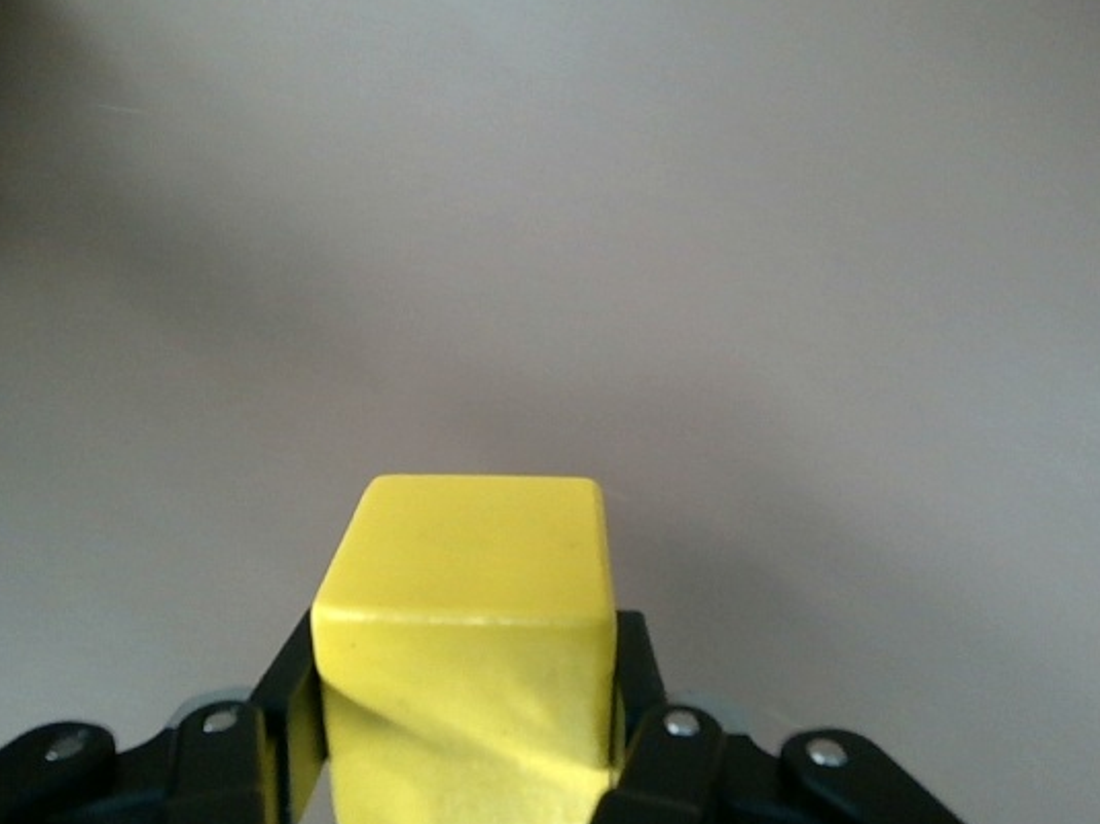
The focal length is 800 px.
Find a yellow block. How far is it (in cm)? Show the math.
Location: (465, 629)
Edges: (316, 655), (612, 660)
Apparent size = √((612 - 316)² + (660 - 655)²) = 296 px
Real size ≈ 5.1 cm
Depth = focal length × real size / apparent size = 800 × 5.1 / 296 = 13.8 cm
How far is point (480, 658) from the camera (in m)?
0.13
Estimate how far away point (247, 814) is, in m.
0.09
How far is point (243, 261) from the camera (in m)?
0.35
